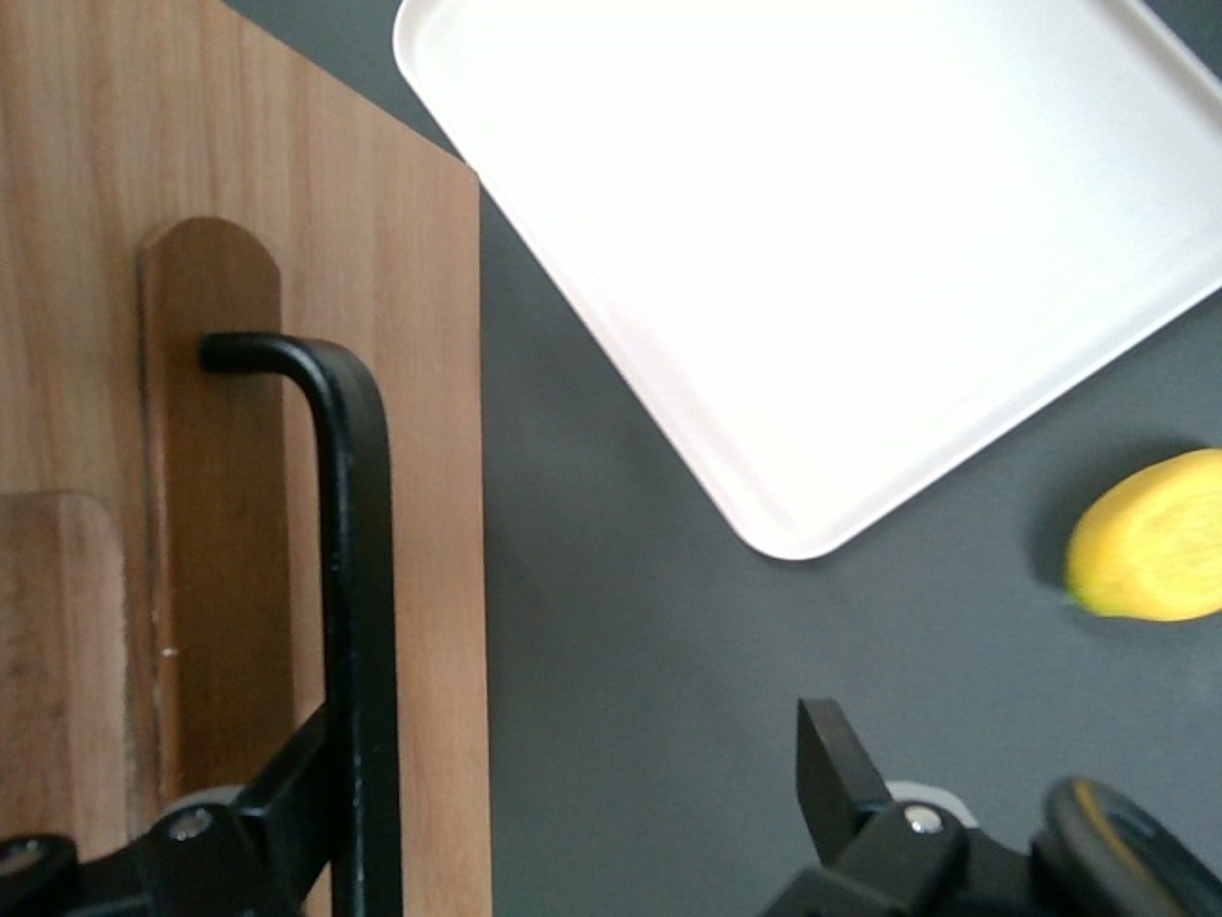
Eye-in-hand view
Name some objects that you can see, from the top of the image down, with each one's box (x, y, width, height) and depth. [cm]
1. white plastic tray: [395, 0, 827, 558], 35.0 cm
2. yellow lemon: [1065, 449, 157, 172], 28.4 cm

